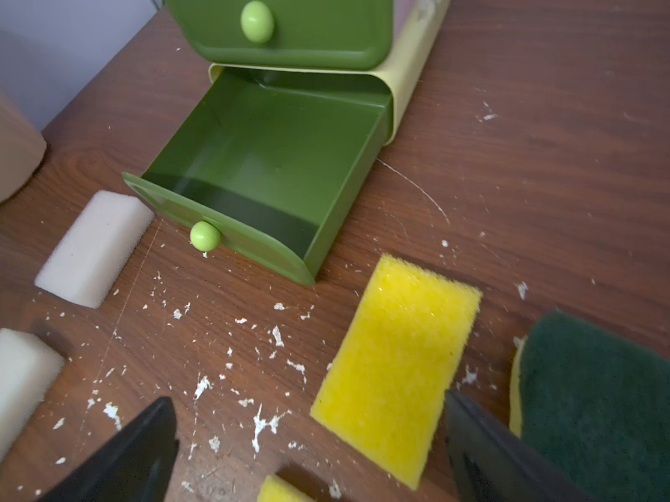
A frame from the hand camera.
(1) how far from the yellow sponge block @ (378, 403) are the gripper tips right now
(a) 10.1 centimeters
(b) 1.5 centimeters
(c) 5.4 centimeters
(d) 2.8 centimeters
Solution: (a)
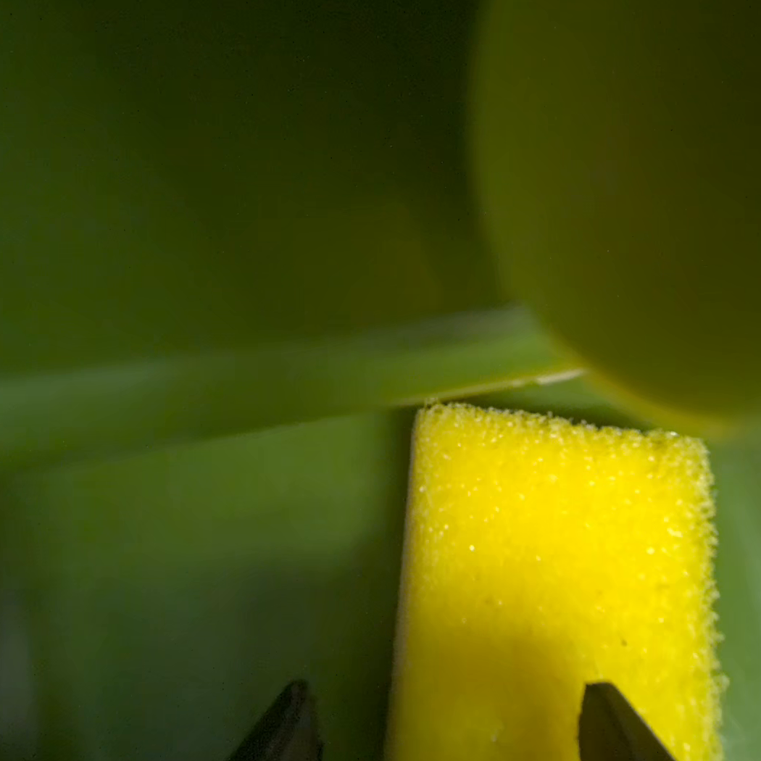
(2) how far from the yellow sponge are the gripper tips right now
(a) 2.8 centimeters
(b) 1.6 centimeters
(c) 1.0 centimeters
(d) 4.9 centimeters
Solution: (a)
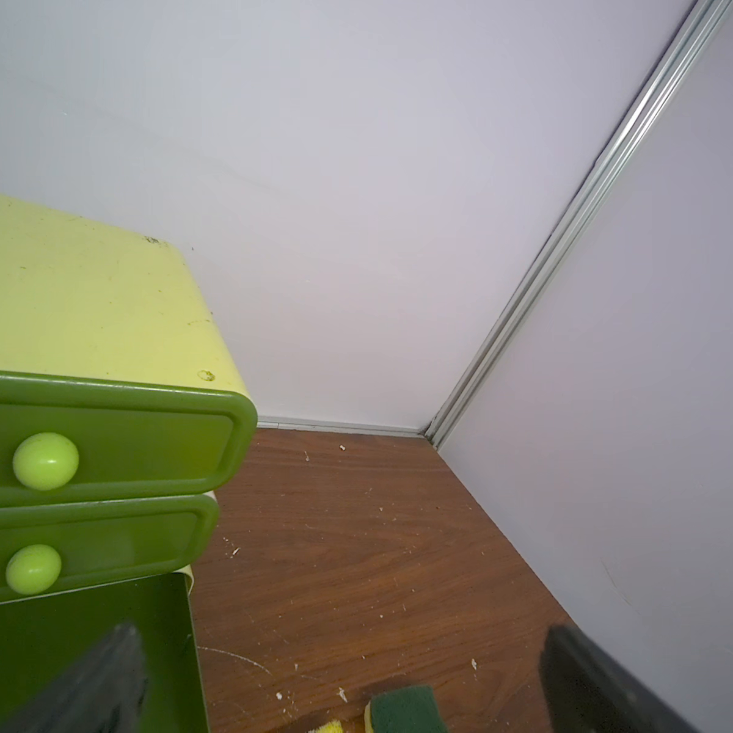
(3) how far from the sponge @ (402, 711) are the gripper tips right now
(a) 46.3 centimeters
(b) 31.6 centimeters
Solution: (b)
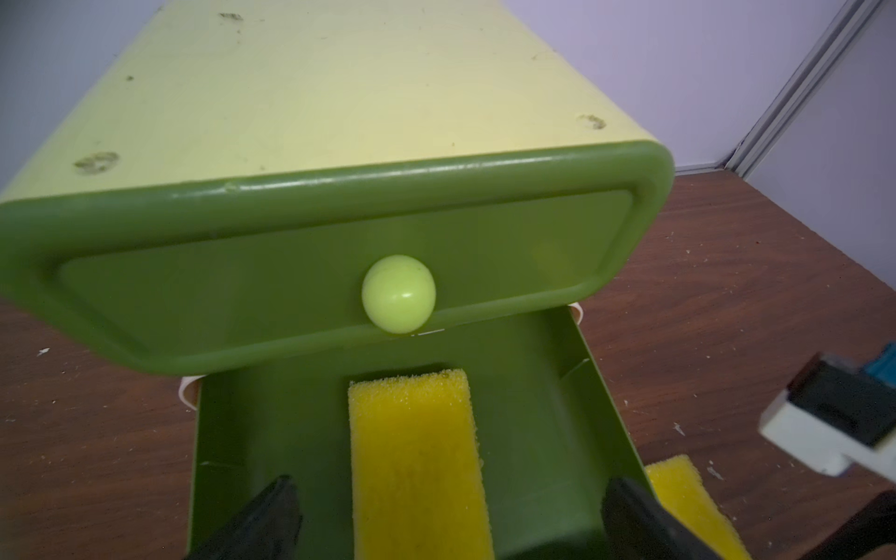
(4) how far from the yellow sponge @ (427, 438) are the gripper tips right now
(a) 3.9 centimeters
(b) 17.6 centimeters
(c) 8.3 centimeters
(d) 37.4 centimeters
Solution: (c)
